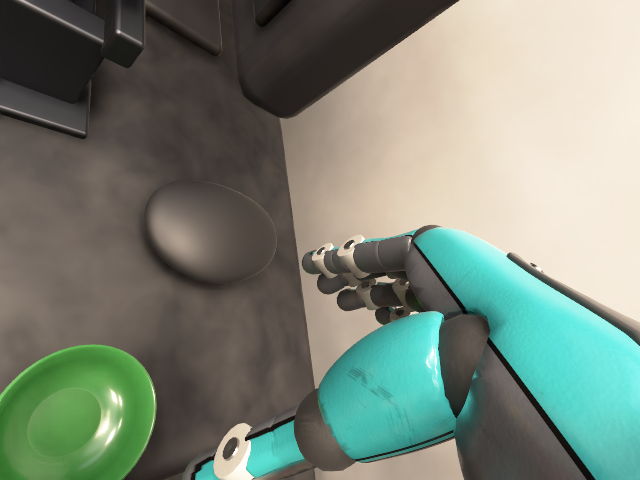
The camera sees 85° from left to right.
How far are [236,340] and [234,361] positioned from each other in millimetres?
17

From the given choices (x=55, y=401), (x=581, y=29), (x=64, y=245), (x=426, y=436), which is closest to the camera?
(x=426, y=436)

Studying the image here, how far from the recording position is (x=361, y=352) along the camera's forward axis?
6.1 centimetres

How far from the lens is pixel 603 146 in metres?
0.598

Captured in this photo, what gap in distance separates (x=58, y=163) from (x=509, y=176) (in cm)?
71.5

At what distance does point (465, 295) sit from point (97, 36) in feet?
0.797

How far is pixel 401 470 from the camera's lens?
2.453 ft

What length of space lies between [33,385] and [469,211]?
72.7 cm

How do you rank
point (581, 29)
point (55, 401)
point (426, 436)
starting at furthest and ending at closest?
point (581, 29) → point (55, 401) → point (426, 436)

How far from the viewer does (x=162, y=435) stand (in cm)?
23.3

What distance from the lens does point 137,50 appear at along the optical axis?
204 mm

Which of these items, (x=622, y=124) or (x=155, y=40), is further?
(x=622, y=124)

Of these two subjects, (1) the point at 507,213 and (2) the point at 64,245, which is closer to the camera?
(2) the point at 64,245

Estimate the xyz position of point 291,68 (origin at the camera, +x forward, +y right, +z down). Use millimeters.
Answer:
(171, -14, -84)

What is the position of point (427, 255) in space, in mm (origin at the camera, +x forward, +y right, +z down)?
(76, 23, 3)

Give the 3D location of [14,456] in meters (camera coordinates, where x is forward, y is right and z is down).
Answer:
(0.172, -0.150, 0.106)

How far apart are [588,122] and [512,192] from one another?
0.164 meters

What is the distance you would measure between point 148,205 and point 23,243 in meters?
0.075

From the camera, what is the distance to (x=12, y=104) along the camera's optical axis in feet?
0.713

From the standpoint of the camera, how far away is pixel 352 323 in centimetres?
87.7

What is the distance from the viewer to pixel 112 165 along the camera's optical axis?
26.2 cm

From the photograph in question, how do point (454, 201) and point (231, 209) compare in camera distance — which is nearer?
point (231, 209)

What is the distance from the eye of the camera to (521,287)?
0.056m
